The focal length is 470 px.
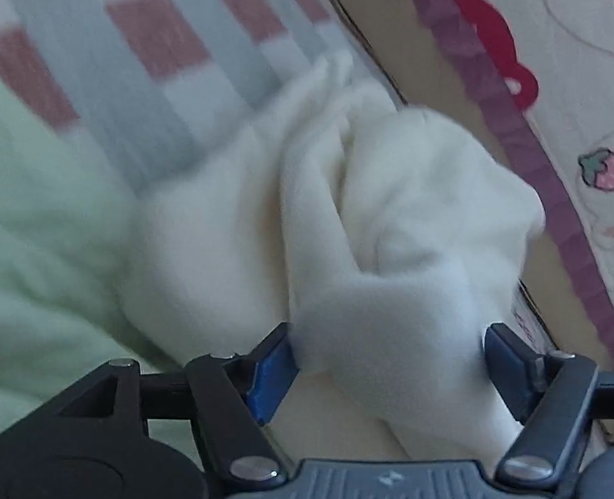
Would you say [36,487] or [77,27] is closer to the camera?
[36,487]

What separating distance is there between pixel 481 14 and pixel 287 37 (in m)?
0.26

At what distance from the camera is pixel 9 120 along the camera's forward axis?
161 millimetres

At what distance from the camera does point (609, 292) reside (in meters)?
0.64

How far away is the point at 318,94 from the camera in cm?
29.5

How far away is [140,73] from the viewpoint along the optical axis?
0.26 meters

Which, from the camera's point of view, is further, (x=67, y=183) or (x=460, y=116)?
(x=460, y=116)

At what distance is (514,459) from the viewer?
0.202 feet

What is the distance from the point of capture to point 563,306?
68.5cm

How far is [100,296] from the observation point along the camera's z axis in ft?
0.57

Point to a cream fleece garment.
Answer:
[395, 213]

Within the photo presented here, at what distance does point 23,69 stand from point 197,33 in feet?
0.50

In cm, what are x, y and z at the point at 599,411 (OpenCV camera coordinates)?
(6.1, 3.6, 8.3)

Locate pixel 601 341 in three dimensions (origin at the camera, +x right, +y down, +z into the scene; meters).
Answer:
(0.503, 0.168, 0.695)

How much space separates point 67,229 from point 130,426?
0.404ft

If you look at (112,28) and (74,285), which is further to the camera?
(112,28)

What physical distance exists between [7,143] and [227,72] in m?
0.20

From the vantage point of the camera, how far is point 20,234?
0.522 ft
